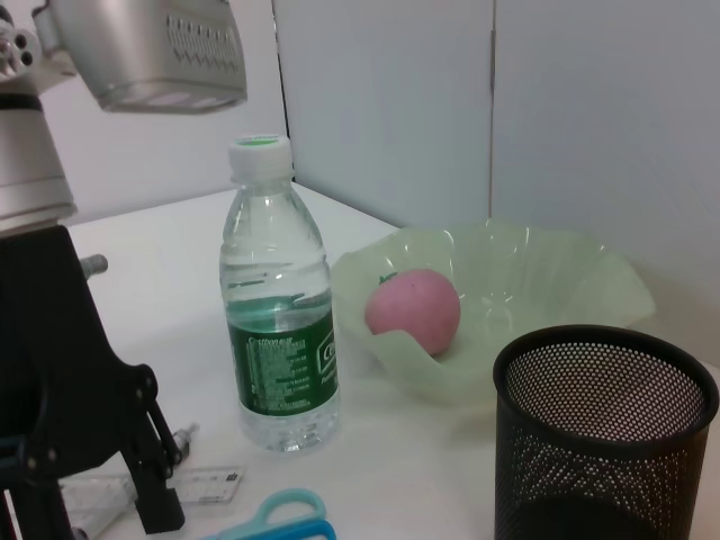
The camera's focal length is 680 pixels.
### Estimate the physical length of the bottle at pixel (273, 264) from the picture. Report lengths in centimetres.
Approximately 17.8 centimetres.

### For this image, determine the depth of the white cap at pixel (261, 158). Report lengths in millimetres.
Approximately 335 millimetres.

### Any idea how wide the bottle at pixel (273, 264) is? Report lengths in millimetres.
Approximately 57 millimetres.

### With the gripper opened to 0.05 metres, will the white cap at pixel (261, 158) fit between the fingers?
Yes.

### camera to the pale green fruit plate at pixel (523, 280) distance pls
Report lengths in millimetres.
Approximately 533 millimetres.

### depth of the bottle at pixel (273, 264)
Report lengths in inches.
Approximately 13.9 inches.

